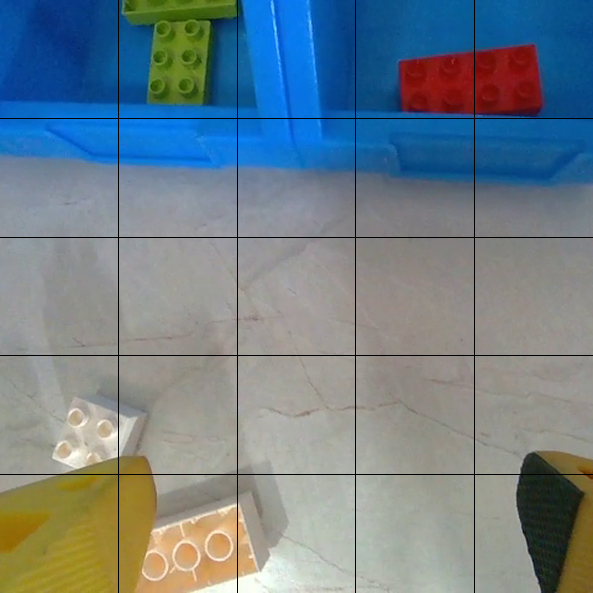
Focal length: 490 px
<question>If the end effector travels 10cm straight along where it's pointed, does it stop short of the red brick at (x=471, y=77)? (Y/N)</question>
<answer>Y.</answer>
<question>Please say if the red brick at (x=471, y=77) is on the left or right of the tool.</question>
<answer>Right.</answer>
